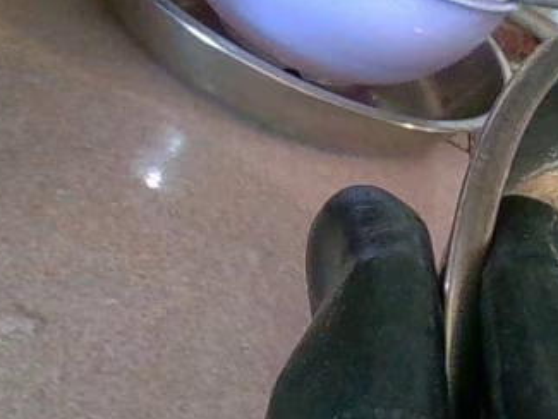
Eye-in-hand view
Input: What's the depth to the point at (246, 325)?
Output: Around 6.9 inches.
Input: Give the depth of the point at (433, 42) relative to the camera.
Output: 8.8 inches from the camera.
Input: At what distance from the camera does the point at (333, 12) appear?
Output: The camera is 8.5 inches from the point at (333, 12).
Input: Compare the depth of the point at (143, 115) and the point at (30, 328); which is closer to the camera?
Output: The closer one is the point at (30, 328).
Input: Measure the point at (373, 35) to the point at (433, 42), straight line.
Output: 0.8 inches
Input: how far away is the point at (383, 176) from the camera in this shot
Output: Estimated at 9.8 inches.
